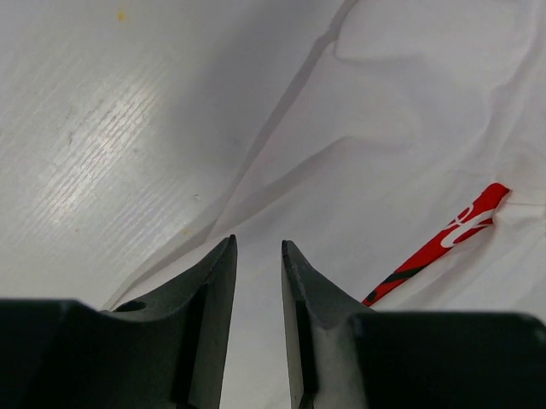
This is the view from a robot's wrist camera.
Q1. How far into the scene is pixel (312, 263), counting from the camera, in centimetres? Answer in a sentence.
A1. Relative to the camera, pixel (312, 263) sits at a depth of 21.4 centimetres.

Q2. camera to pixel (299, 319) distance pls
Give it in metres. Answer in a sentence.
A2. Pixel (299, 319) has a depth from the camera of 0.064 metres.

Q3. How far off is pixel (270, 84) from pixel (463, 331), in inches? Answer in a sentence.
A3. The real-world distance between pixel (463, 331) and pixel (270, 84) is approximately 6.2 inches.

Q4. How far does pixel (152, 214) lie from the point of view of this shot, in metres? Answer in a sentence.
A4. Pixel (152, 214) lies at roughly 0.181 metres from the camera.

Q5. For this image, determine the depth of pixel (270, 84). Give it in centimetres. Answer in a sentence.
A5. Pixel (270, 84) sits 17.0 centimetres from the camera.

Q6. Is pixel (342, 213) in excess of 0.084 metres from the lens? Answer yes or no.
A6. Yes.

